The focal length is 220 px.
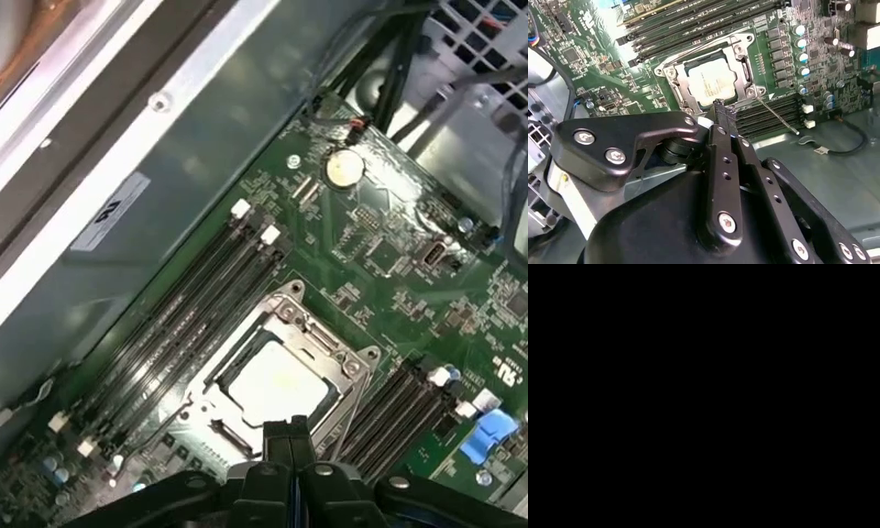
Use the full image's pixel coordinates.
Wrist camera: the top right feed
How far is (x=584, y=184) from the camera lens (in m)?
0.069

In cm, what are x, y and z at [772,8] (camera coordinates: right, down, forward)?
(6.1, -10.8, 19.1)

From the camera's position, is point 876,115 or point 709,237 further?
point 876,115

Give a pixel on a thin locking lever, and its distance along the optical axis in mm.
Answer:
[776, 115], 245 mm

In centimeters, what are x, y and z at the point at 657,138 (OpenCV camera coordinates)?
(-2.0, 0.3, 9.5)

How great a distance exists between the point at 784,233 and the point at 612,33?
21.3 centimetres

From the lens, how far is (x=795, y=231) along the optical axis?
0.070 meters

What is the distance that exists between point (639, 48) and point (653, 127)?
13.9 cm

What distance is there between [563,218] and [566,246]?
0.125ft

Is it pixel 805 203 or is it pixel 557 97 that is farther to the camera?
pixel 557 97

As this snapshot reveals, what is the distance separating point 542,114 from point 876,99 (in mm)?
378

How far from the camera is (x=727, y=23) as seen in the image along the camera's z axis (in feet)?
0.643

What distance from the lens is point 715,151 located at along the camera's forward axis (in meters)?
0.095

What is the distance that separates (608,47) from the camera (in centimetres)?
20.8

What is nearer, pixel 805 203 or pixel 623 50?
pixel 805 203

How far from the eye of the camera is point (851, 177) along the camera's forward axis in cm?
18.7

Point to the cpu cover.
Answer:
(680,91)

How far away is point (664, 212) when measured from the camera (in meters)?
0.064

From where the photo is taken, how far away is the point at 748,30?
20.2 centimetres
